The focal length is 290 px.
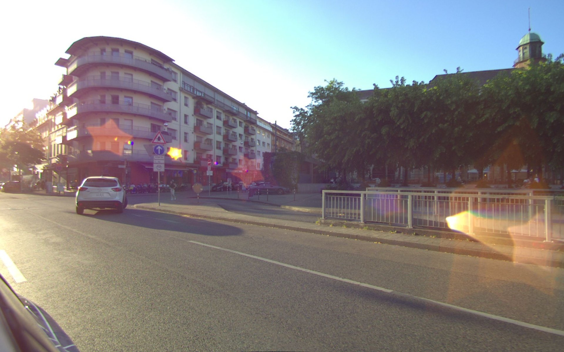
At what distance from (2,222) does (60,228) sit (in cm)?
347

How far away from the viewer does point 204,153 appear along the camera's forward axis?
51.6 metres

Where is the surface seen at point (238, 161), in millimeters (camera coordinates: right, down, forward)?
(-8626, -2854, 64840)

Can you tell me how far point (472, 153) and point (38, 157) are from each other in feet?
178

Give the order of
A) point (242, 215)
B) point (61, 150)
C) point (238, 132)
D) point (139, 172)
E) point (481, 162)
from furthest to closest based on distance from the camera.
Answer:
1. point (238, 132)
2. point (61, 150)
3. point (139, 172)
4. point (481, 162)
5. point (242, 215)

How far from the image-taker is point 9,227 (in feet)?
31.5

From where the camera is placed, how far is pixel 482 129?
16.0 meters

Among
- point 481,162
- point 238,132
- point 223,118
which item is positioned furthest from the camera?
point 238,132

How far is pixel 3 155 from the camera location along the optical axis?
50.1m

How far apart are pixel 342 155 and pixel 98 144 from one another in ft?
103

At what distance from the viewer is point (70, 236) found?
302 inches

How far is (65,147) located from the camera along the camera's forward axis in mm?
43505

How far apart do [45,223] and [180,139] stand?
119 feet

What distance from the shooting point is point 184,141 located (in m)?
46.9

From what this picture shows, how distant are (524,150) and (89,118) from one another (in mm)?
42678

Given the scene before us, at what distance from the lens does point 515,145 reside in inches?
612

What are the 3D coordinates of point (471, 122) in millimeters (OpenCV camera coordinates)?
(10612, -2808, 16083)

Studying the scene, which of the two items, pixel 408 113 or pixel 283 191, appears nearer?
pixel 408 113

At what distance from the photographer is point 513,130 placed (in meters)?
15.2

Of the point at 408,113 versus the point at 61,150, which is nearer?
the point at 408,113

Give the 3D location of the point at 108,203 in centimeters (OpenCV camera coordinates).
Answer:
(-750, 122, 1299)

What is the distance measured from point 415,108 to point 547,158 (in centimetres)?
666
